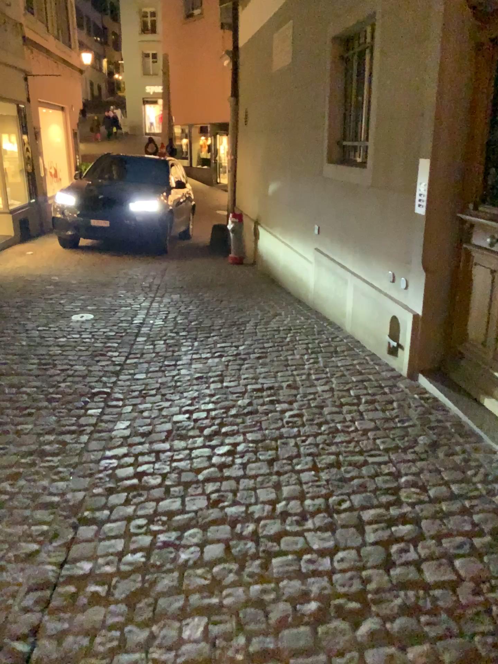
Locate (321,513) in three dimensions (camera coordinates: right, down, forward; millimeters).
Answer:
(286, 734, 2125)

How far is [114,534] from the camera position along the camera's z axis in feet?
6.91

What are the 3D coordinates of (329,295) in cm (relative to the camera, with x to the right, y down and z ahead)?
(72, -26, 486)

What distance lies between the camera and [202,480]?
95.6 inches

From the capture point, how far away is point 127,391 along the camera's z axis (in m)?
3.46

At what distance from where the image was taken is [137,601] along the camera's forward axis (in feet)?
5.78

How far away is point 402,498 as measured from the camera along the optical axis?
2188 millimetres

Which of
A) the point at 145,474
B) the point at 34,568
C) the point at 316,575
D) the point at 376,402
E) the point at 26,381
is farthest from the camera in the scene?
the point at 26,381

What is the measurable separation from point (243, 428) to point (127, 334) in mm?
2036

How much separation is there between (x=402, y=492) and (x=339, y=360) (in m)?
1.62

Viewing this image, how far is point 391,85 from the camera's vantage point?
342 centimetres

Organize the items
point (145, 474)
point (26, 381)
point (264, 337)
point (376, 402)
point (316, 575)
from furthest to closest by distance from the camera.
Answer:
point (264, 337) > point (26, 381) > point (376, 402) > point (145, 474) > point (316, 575)

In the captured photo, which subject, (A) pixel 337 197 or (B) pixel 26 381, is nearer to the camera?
(B) pixel 26 381

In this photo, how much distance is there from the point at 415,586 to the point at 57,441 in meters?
1.90

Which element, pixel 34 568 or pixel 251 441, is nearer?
pixel 34 568

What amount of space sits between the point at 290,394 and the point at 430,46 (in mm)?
2037

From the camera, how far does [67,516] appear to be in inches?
87.8

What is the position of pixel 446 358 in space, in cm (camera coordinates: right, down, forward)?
(120, 20, 332)

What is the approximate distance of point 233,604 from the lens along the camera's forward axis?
1714mm

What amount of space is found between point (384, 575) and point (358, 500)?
16.6 inches

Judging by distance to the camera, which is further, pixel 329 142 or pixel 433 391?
pixel 329 142

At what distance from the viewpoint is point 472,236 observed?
117 inches

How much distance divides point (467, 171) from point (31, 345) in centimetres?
335
